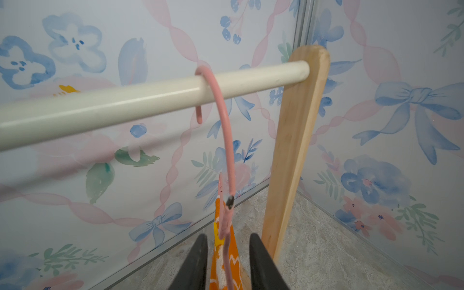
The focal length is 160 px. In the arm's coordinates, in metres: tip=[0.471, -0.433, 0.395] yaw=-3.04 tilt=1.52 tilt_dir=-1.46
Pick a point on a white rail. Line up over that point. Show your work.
White rail: at (36, 121)
Spot straight below the gripper: (228, 239)
Error right in the image ≈ -0.061 m
Error up in the image ≈ -0.007 m, after correcting for the viewing angle (in raw pixels, the point is above the landing spot)
Image right, in the arm's axes = (cos(yaw), sin(yaw)) = (cos(-3.04), sin(-3.04)) = (-0.995, -0.101)
Image up, in the arm's axes = (-sin(yaw), cos(yaw)) = (0.101, -0.995)
Move = error right × image right + error up × image up = -0.061 × (-0.995, -0.101) + (-0.007) × (0.101, -0.995) = (0.060, 0.013) m
Target = tip + move = (0.471, -0.433) + (0.060, 0.013) = (0.531, -0.420) m
Length of the move = √(0.060² + 0.013²) = 0.061 m
Lined up before moving (within 0.02 m)? 0.061 ≥ 0.02, so no
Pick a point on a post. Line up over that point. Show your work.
Post: at (302, 97)
Spot straight below the gripper: (228, 239)
Error right in the image ≈ 0.054 m
Error up in the image ≈ 0.060 m
Image right, in the arm's axes = (cos(yaw), sin(yaw)) = (cos(-3.04), sin(-3.04)) = (-0.995, -0.101)
Image up, in the arm's axes = (-sin(yaw), cos(yaw)) = (0.101, -0.995)
Move = error right × image right + error up × image up = 0.054 × (-0.995, -0.101) + 0.060 × (0.101, -0.995) = (-0.048, -0.065) m
Target = tip + move = (0.471, -0.433) + (-0.048, -0.065) = (0.423, -0.498) m
Length of the move = √((-0.048)² + (-0.065)²) = 0.081 m
Lined up before moving (within 0.02 m)? 0.081 ≥ 0.02, so no
